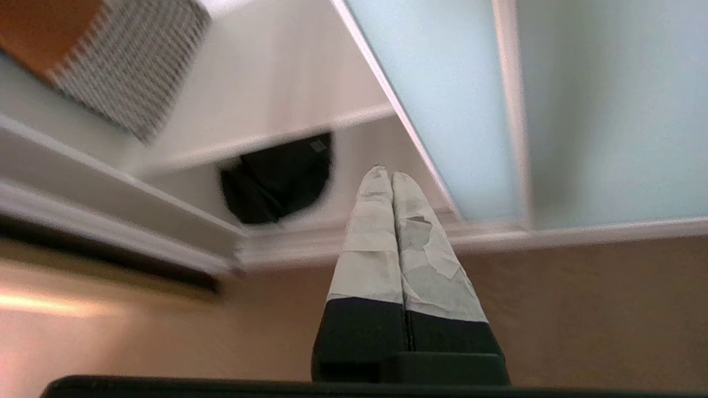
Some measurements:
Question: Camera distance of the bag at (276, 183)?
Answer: 1.117 m.

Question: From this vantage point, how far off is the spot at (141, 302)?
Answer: 1.243 m.

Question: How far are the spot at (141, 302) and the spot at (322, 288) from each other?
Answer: 0.664 m.

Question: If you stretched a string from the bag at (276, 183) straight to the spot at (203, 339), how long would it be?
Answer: 0.623 m.

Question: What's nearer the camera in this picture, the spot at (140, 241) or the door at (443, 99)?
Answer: The door at (443, 99).

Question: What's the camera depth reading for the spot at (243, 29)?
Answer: 0.903 m.

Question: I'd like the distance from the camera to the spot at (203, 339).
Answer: 1.236 m.

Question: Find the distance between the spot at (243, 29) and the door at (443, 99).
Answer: 0.653 m.

